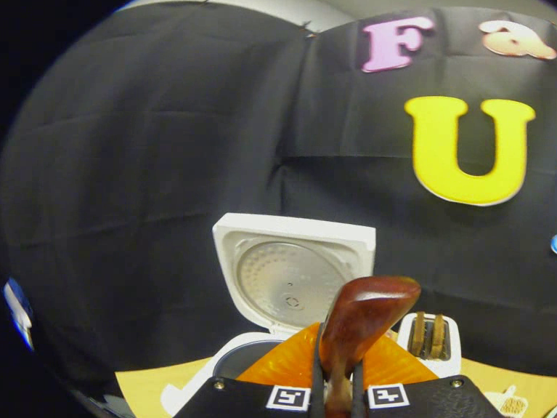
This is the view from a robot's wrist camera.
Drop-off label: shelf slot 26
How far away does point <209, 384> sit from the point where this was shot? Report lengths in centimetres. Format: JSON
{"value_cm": 6.2}
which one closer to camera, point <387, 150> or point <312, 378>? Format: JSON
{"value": "point <312, 378>"}
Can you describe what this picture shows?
A gripper with orange fingers holds a glossy reddish-brown object in front of a white appliance with its lid up and a small white toy-like toaster, with a black cloth behind them carrying a yellow letter U and a pink letter F.
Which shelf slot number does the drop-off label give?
The label gives shelf slot 26.
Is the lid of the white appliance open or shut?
The lid of the white appliance is open.
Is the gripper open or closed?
Closed on a brown object.
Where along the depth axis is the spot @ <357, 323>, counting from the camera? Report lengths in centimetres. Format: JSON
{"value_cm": 6.6}
